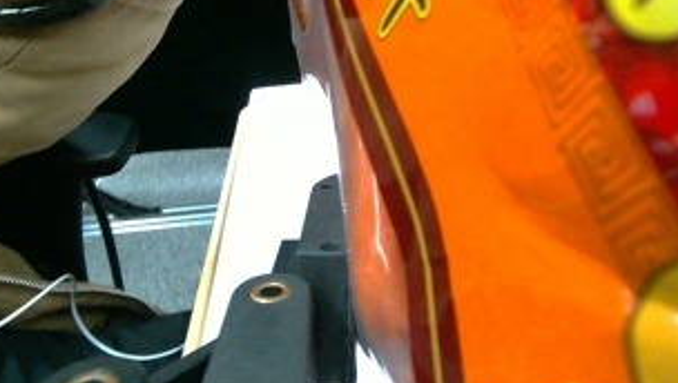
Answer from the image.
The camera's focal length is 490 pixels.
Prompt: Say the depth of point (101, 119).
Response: roughly 47.3 centimetres

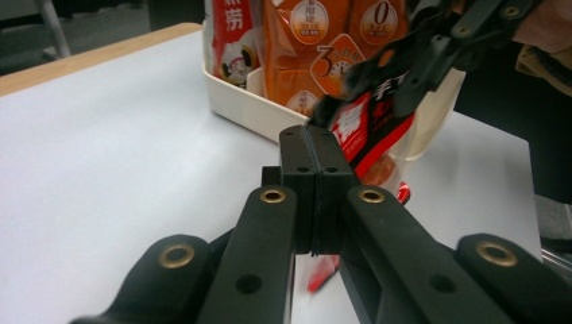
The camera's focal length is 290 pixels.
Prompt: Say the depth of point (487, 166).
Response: roughly 33.0 centimetres

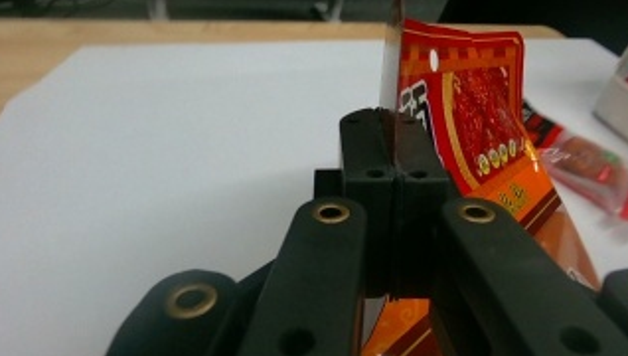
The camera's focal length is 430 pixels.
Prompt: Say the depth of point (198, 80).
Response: roughly 35.1 centimetres

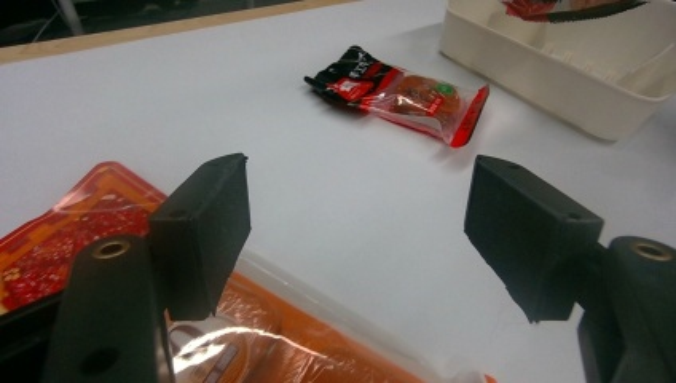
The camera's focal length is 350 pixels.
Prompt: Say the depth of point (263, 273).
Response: roughly 18.5 centimetres

